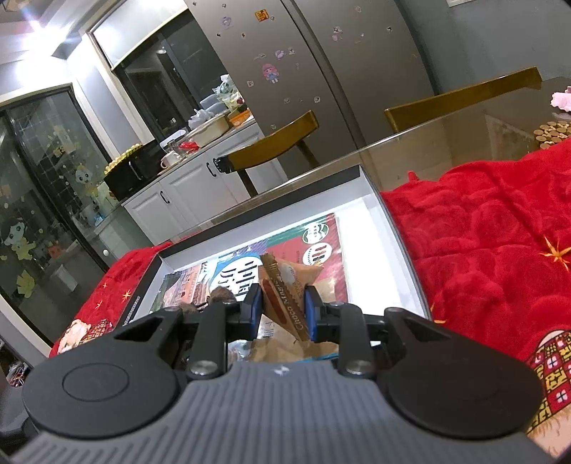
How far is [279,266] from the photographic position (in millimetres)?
136

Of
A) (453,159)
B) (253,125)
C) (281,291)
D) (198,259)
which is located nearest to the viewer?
(281,291)

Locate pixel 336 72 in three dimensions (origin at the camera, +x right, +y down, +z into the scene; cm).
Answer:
(26.1, -74.4, 111.5)

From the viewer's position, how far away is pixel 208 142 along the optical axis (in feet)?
5.791

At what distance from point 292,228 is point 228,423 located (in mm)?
274

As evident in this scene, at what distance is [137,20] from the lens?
149.2 cm

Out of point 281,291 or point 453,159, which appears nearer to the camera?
point 281,291

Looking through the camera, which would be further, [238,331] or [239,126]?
[239,126]

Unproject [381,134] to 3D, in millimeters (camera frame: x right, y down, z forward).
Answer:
(516, -480, 1261)

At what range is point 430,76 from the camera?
1.112 meters

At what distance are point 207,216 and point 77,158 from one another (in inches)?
52.08

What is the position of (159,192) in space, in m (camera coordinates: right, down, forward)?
(-0.943, -0.258, 1.884)

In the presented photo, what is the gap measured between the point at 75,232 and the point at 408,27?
8.284 feet

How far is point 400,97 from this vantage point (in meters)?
1.154

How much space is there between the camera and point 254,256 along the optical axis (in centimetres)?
30.6

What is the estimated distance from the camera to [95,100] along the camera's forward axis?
5.995 feet

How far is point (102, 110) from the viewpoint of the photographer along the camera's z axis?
1887 millimetres

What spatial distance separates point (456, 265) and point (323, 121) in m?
1.220

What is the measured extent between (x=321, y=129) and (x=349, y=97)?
0.734 ft

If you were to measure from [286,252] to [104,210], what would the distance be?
94.04 inches

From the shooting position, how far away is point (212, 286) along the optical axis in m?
0.300

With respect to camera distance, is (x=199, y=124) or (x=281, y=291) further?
(x=199, y=124)

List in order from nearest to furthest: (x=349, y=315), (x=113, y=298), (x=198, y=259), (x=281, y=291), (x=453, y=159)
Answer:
(x=349, y=315) < (x=281, y=291) < (x=453, y=159) < (x=198, y=259) < (x=113, y=298)
